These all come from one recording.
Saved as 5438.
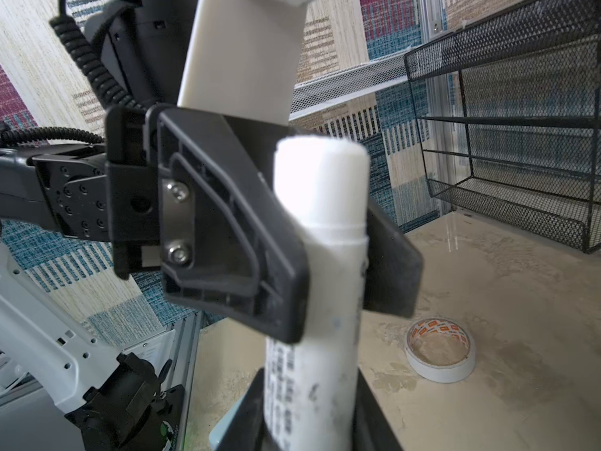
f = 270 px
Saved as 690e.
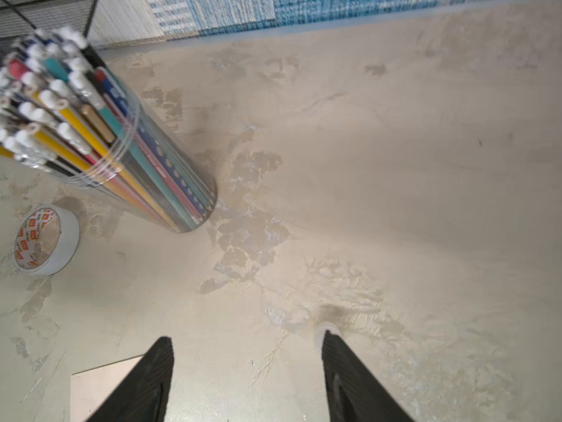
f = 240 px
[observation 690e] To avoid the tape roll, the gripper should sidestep right.
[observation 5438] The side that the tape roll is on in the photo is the right.
